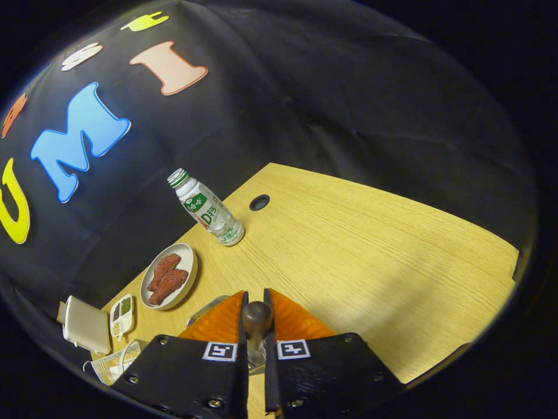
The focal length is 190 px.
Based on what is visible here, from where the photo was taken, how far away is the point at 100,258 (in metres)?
0.391

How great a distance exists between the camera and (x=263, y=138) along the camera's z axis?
1.935 feet

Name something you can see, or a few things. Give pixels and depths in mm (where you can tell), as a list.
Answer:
- beige box (85,326)
- spoon (257,326)
- small divided dish (121,315): 306 mm
- white wire basket (112,364)
- small white bottle (206,209): 317 mm
- wooden table (375,262): 219 mm

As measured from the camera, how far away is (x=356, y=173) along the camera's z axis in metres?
0.618

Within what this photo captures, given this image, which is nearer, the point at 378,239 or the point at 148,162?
the point at 378,239

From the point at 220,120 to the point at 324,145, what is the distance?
363 mm

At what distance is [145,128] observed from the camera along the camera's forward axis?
1.287ft

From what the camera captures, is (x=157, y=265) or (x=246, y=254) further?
(x=157, y=265)

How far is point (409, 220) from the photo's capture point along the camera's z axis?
235 millimetres

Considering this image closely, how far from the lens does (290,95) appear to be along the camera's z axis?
542 mm

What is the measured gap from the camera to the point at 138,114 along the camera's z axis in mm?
362

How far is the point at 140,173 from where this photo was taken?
1.404ft

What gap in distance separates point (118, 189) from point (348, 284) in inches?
23.70

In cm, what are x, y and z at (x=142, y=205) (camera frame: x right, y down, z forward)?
(-39.6, -1.9, 45.3)

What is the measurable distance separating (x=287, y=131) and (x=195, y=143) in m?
0.318

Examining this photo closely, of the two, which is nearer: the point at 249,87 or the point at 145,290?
the point at 145,290

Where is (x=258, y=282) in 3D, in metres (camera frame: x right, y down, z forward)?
(-0.031, 0.133, 0.281)

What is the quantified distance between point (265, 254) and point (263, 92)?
0.574 meters
